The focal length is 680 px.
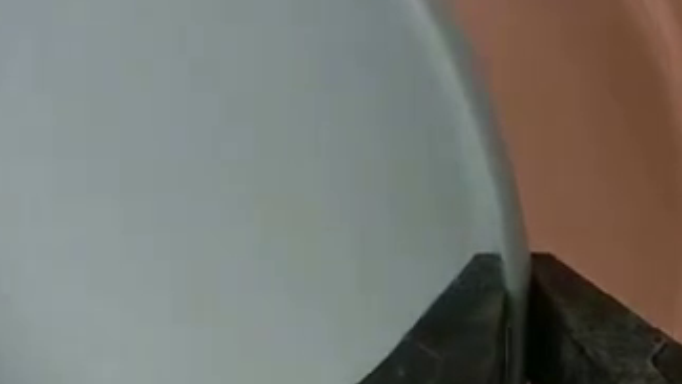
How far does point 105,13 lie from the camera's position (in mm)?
146

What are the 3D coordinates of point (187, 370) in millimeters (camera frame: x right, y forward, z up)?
(-34, 163, -40)

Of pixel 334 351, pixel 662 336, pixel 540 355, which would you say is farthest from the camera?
pixel 334 351

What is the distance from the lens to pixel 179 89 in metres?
0.144

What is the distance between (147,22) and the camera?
141mm

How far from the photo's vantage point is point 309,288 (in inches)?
5.46

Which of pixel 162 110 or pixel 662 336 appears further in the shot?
pixel 162 110

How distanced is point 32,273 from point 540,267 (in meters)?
0.137

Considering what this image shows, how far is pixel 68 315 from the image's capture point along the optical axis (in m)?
0.181

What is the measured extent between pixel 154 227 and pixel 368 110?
66 millimetres

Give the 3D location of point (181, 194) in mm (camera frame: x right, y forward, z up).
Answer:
(-33, 153, 0)

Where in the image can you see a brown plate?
(592, 105)

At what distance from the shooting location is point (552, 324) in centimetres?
8.4

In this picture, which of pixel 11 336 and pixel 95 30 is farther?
pixel 11 336

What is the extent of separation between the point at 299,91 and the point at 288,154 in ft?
0.043

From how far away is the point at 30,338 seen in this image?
18.8 cm

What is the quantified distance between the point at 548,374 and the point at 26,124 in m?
0.134

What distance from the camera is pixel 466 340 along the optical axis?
0.073 meters
